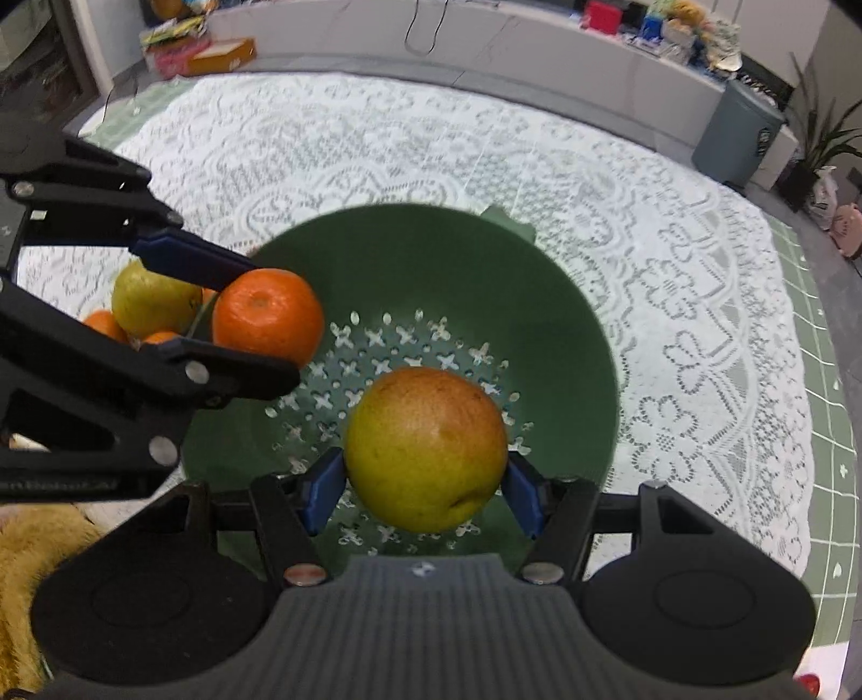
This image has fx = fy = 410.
In a coordinate system for this image where y increases upward, would the yellow fruit at (426, 448) get a lower y value than the green colander?

yes

Would `dist(the yellow fruit at (426, 448)) < dist(the green colander)` evaluate to true, with dist measured from the camera?

yes

With view-space z negative in front of the camera, would the green colander or the yellow fruit at (426, 448) have a z of smaller magnitude? Answer the green colander or the yellow fruit at (426, 448).

the yellow fruit

